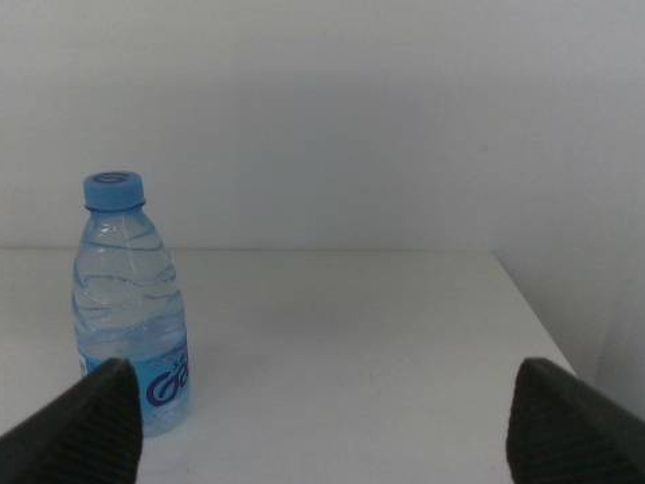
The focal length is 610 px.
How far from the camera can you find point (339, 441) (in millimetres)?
380

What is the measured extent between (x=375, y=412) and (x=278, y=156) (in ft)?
0.954

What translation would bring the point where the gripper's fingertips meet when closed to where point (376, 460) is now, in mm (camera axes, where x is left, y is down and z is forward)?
(-32, 98, 248)

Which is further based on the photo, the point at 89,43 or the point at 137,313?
the point at 89,43

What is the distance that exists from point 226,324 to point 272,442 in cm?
15.0

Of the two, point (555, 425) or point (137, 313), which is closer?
point (555, 425)

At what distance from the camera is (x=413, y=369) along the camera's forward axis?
45.8 cm

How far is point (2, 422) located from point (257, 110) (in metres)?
0.348

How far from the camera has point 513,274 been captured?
2.209 feet

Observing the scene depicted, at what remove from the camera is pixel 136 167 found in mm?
602

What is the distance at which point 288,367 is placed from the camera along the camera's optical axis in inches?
17.76

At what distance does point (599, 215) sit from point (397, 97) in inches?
9.82

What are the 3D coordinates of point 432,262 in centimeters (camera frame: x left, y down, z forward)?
(-11.2, 2.2, 63.4)

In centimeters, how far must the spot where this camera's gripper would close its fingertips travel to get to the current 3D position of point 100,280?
24.9

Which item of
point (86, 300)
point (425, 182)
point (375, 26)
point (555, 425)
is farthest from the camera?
point (425, 182)

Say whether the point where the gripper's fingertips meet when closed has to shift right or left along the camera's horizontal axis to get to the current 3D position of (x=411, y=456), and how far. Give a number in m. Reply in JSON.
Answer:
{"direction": "right", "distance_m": 0.054}

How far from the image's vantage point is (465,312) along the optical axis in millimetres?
542

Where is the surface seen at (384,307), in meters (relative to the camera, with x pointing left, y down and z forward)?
(-0.055, 0.058, 0.544)

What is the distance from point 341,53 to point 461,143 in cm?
14.8

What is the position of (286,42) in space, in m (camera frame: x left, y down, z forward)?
(0.033, -0.184, 0.561)

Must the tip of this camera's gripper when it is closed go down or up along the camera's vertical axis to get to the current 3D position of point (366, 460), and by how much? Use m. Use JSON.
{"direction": "down", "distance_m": 0.098}

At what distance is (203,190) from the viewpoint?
0.615 m

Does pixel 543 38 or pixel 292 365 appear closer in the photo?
pixel 292 365

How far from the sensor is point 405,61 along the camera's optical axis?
1.883 feet

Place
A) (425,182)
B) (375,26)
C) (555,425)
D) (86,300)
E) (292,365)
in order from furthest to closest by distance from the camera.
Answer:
1. (425,182)
2. (375,26)
3. (292,365)
4. (86,300)
5. (555,425)

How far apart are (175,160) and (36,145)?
136 millimetres

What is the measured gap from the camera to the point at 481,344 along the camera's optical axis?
493 millimetres
